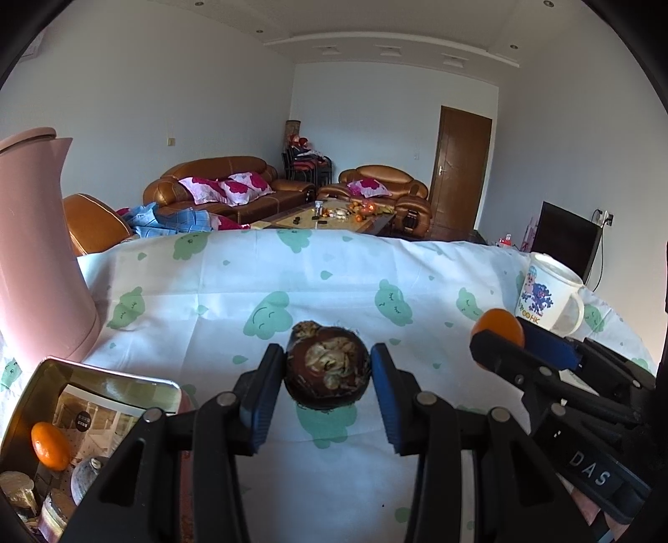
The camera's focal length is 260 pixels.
- A laser rangefinder at the camera fires one pulse that strikes both the dark brown fruit at x=328, y=372 and the white mug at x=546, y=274. Does the reflection off the dark brown fruit at x=328, y=372 come back earlier?
(1) yes
(2) no
- 1
- If the dark brown fruit at x=328, y=372 were perfectly sharp in this shot, would any blur on the white mug come from it being in front of the focus or behind the focus?
(1) behind the focus
(2) in front of the focus
- 1
- Would the white mug be left of centre in a horizontally flipped copy of this image?
(1) yes
(2) no
- 1
- If I nudge the white mug closer to the dark brown fruit at x=328, y=372, which way does it travel in the photo, left or right?
(1) left
(2) right
- 1
